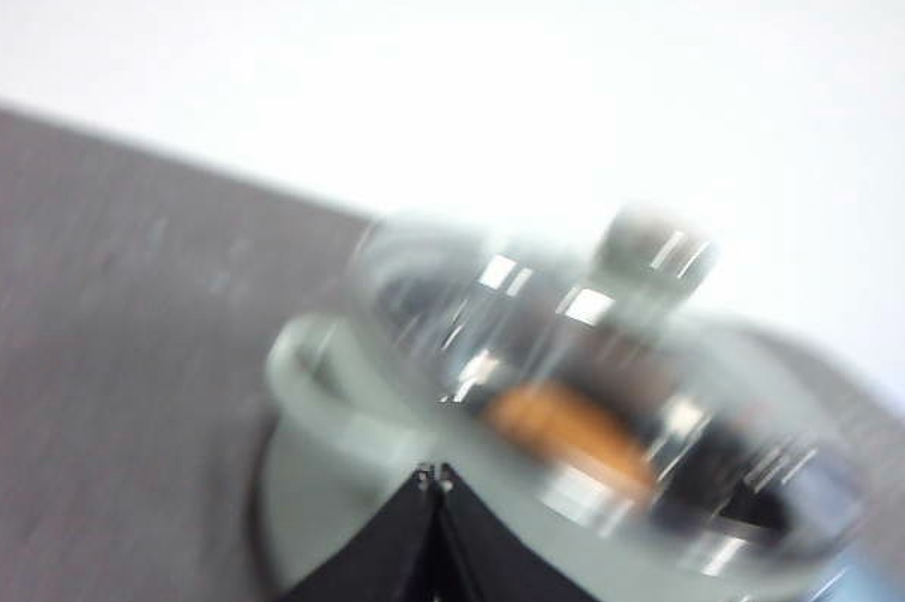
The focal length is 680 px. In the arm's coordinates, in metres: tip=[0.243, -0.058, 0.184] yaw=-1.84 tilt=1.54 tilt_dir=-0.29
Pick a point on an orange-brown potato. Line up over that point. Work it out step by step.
Orange-brown potato: at (565, 434)
Spot straight below the gripper: below the image
Offset right in the image ≈ 0.097 m
Offset up in the image ≈ 0.189 m
Image right, in the arm's axes = (cos(yaw), sin(yaw)) = (cos(-1.84), sin(-1.84)) = (-0.266, -0.964)
Image up, in the arm's axes = (-sin(yaw), cos(yaw)) = (0.964, -0.266)
Move = offset right × image right + offset up × image up = 0.097 × (-0.266, -0.964) + 0.189 × (0.964, -0.266) = (0.156, -0.144) m
Goal = tip + move = (0.243, -0.058) + (0.156, -0.144) = (0.399, -0.202) m
Distance to move = √(0.156² + (-0.144)²) = 0.212 m
Lined up before moving (within 0.02 m)? 0.212 ≥ 0.02, so no
